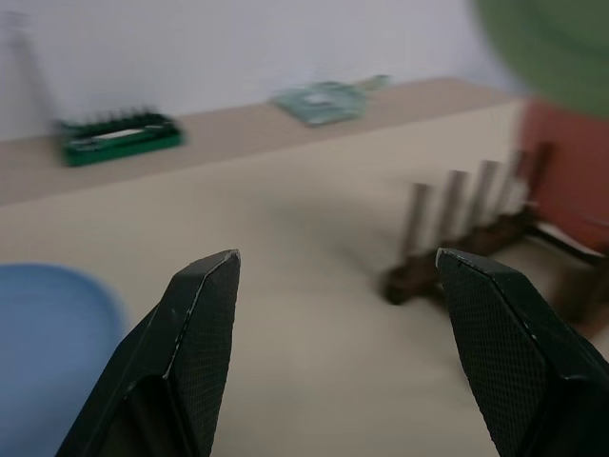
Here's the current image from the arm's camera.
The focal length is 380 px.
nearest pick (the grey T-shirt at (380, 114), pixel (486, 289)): not in frame
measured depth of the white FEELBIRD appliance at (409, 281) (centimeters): not in this picture
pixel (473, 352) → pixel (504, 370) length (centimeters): 1.3
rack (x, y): (460, 242)
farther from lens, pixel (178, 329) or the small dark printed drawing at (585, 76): small dark printed drawing not visible
